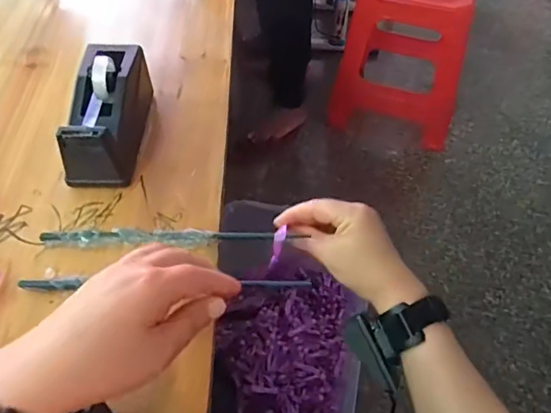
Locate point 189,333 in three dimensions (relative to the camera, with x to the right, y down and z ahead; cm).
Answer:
(-5.7, 8.5, 32.2)

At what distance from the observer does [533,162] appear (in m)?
1.54

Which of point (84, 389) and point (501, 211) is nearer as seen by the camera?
point (84, 389)

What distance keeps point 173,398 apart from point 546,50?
2.23 metres

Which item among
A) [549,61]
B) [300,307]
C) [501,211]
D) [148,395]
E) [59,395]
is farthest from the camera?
[549,61]

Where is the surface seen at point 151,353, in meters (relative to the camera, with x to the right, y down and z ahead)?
(-0.075, 0.088, 0.293)

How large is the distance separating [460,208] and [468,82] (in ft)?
1.94

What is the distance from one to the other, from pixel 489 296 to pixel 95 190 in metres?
1.09

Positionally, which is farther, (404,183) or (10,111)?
(404,183)

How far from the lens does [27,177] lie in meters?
0.48

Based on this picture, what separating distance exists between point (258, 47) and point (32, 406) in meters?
1.47

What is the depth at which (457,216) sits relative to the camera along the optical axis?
4.559ft

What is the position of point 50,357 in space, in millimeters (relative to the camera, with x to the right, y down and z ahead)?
(-123, 83, 270)

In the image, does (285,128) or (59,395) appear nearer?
(59,395)

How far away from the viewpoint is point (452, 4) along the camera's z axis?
1354 millimetres

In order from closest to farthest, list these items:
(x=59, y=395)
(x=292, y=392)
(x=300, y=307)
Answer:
(x=59, y=395), (x=292, y=392), (x=300, y=307)

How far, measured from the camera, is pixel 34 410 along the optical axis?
262mm

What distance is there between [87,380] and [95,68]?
0.31 meters

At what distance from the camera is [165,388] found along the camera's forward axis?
1.163 ft

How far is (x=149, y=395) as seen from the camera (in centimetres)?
34.5

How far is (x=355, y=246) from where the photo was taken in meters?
0.43

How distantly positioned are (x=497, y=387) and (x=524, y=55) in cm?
151.0

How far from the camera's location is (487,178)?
150.3 cm
